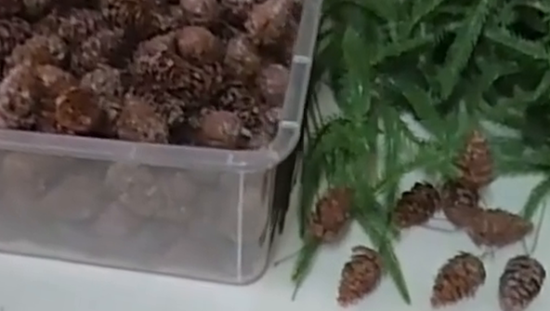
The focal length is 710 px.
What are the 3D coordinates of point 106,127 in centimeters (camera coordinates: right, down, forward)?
(-9.4, -1.6, 39.2)

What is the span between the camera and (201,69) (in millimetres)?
416

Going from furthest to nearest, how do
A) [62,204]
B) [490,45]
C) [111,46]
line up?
[490,45] → [111,46] → [62,204]

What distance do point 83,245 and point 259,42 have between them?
6.28 inches

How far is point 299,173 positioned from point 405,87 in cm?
10.2

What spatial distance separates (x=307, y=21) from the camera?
0.370 metres

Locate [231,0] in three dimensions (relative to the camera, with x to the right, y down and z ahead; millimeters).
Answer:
(-28, -102, 465)

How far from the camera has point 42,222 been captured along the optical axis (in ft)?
1.315

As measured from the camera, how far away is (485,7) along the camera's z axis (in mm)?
456

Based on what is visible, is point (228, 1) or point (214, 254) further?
point (228, 1)

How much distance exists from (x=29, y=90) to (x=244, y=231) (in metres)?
0.140

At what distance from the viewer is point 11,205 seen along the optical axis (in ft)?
1.315

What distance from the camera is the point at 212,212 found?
389 mm

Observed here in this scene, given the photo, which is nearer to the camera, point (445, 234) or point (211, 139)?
point (211, 139)

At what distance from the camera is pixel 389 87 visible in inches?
19.70

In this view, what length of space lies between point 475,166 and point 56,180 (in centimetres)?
24.5

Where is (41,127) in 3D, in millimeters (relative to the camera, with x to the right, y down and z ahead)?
(-129, -16, 384)

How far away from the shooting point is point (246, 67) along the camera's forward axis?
42.5 centimetres

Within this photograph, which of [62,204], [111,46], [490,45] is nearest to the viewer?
[62,204]

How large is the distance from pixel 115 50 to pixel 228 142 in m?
0.102

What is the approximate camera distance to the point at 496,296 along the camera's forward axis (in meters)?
0.417

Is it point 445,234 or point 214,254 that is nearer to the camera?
point 214,254

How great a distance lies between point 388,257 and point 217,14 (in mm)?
184
